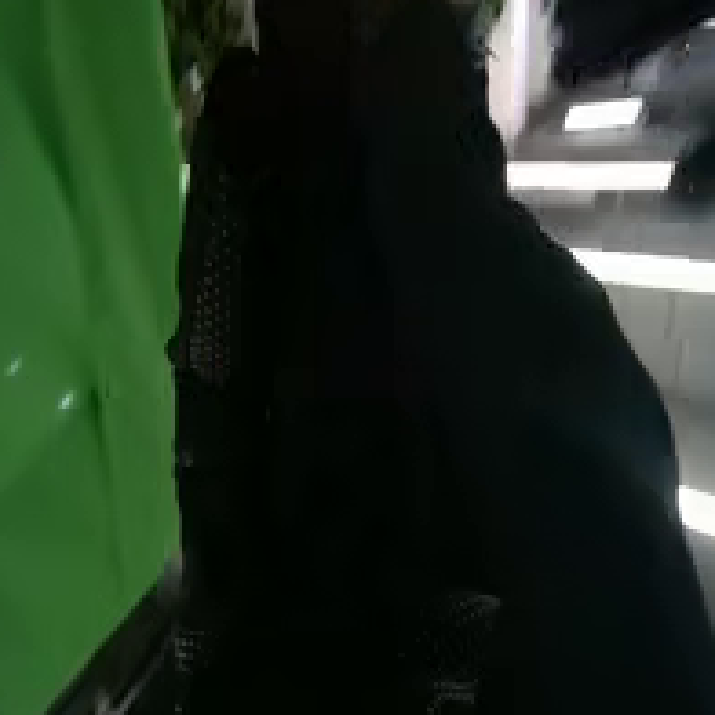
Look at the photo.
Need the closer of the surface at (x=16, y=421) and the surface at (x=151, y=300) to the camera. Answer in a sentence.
Measured from the camera, the closer of the surface at (x=16, y=421) and the surface at (x=151, y=300) is the surface at (x=16, y=421).
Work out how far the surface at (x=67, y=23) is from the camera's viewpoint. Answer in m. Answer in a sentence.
Judging by eye, the surface at (x=67, y=23) is 1.03 m from the camera.
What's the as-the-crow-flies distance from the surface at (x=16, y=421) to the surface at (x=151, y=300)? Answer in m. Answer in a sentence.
The distance of the surface at (x=16, y=421) from the surface at (x=151, y=300) is about 0.42 m.
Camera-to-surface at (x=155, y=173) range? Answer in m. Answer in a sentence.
The surface at (x=155, y=173) appears at a camera distance of 1.30 m.
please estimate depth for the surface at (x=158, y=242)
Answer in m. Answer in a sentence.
The surface at (x=158, y=242) is at a depth of 1.35 m.
